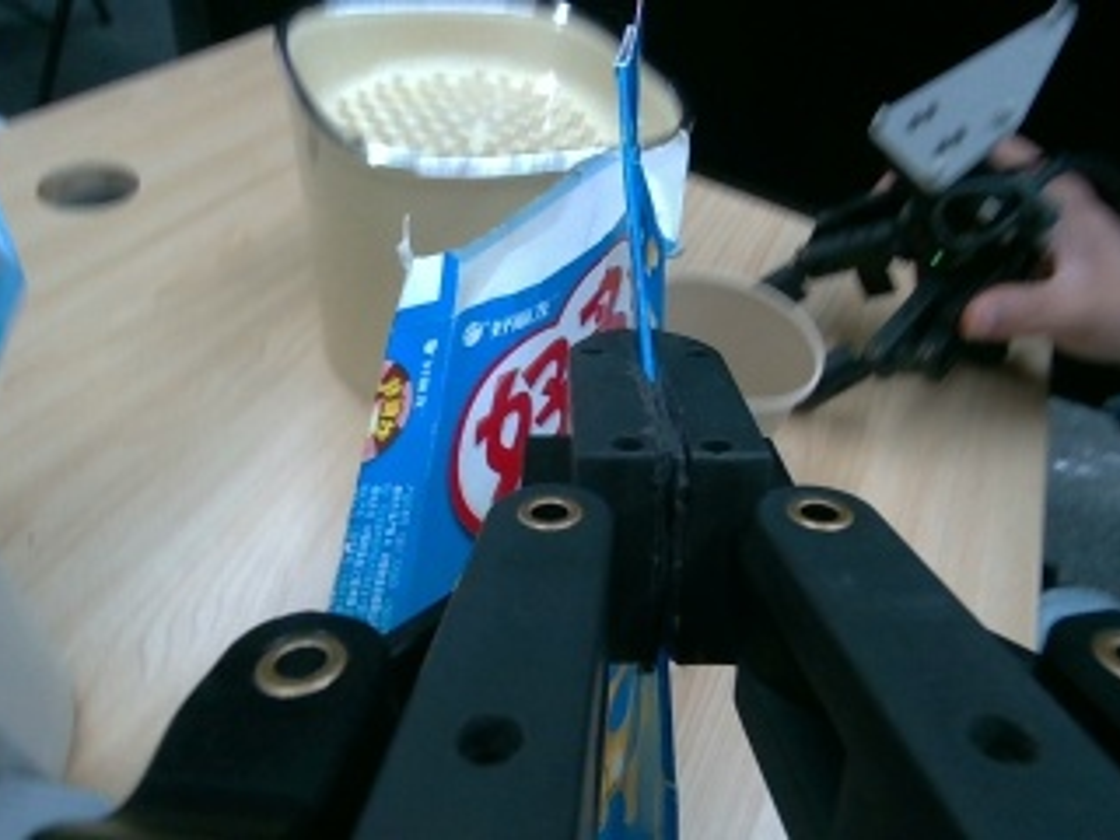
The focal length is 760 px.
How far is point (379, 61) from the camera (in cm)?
32.1
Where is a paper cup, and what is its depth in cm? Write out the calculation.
Location: (729, 313)
Opposite edges: (692, 274), (804, 394)
Size in pixels = √((804 - 692)² + (394 - 274)²) = 164 px
Actual size ≈ 6.4 cm
Distance from the camera = focal length · actual size / size in pixels = 760 · 6.4 / 164 = 29.7 cm
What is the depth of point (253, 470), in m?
0.300
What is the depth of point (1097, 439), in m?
1.358
